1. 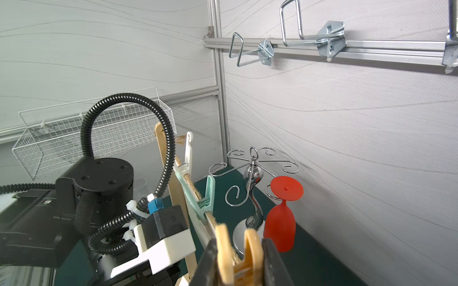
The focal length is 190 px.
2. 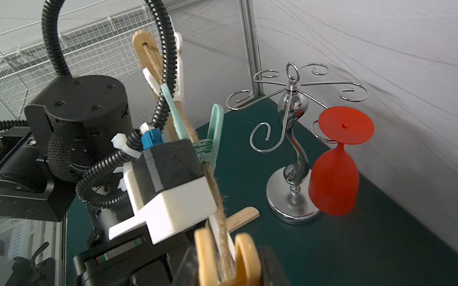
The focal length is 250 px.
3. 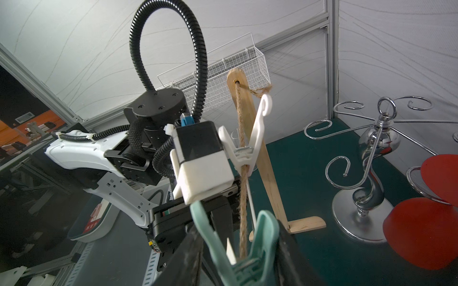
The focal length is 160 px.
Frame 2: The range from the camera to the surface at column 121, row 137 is 18.6 centimetres.
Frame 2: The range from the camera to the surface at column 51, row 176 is 22.9 centimetres.
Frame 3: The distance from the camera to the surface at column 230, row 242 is 14.4 centimetres.
